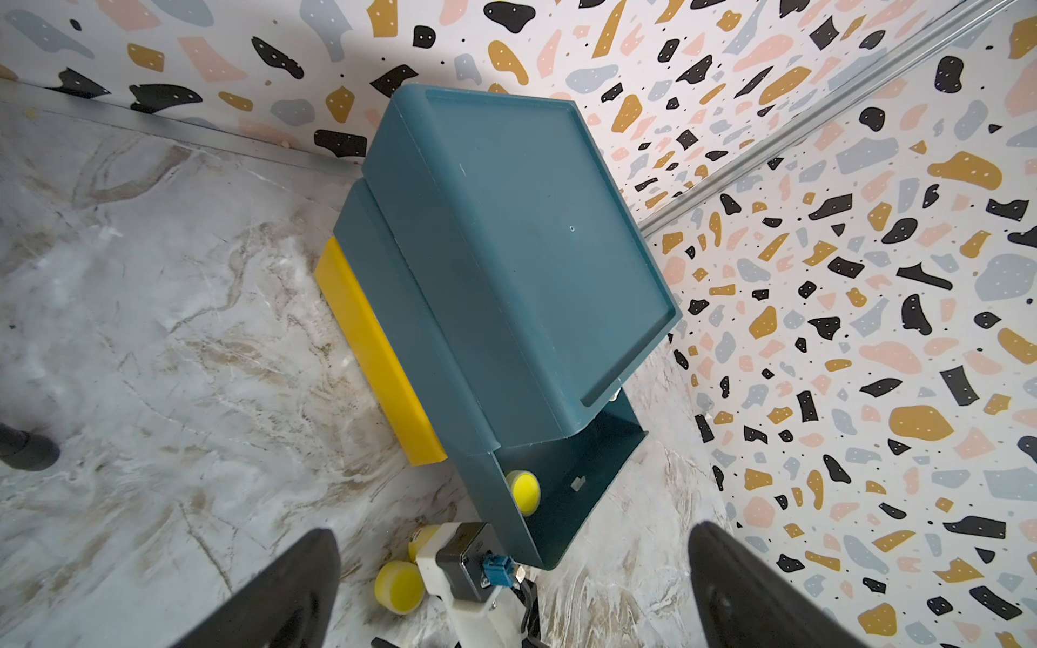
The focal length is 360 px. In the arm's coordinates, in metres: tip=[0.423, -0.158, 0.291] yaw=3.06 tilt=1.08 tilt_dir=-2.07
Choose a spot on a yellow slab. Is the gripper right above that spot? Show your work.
Yellow slab: at (376, 348)
Where the gripper would land: (306, 537)
Gap right in the picture ~ 0.010 m
Gap up in the picture ~ 0.134 m
Picture right, in the arm's axes = (cos(yaw), sin(yaw)) = (cos(3.06), sin(3.06)) = (-0.997, 0.082)
Picture up, in the arm's axes = (-sin(yaw), cos(yaw)) = (-0.082, -0.997)
Move = gap right * picture right + gap up * picture up = 0.010 * (-0.997, 0.082) + 0.134 * (-0.082, -0.997) = (-0.021, -0.133) m
Target = tip + move = (0.423, -0.158) + (-0.021, -0.133) = (0.402, -0.291) m
Distance to move = sqrt((-0.021)**2 + (-0.133)**2) = 0.135 m
Lined up (within 0.02 m)? 0.135 >= 0.02, so no
